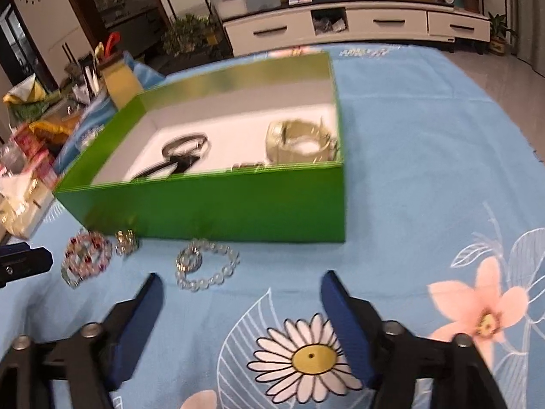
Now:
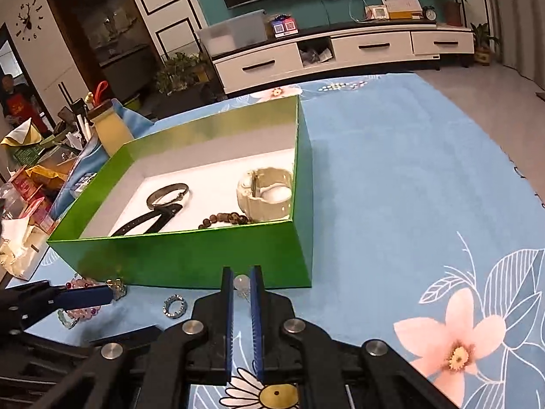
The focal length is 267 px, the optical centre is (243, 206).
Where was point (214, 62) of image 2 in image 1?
[224, 25]
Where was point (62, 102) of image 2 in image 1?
[66, 62]
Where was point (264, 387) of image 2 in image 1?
[297, 349]
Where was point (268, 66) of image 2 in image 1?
[280, 31]
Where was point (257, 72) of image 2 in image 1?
[268, 37]
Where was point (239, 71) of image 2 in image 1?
[250, 35]
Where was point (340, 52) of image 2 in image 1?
[354, 23]
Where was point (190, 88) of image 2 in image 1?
[199, 50]
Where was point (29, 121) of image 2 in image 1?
[33, 77]
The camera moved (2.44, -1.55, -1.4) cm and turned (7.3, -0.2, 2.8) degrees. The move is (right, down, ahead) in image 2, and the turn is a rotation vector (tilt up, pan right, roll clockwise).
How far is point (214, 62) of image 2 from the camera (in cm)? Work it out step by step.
In image 1: (224, 25)
Lens distortion: too large to triangulate
Depth by eye ≈ 168.9 cm
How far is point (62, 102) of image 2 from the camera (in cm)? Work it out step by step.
In image 1: (66, 62)
Lens distortion: too large to triangulate
Depth by eye ≈ 231.8 cm
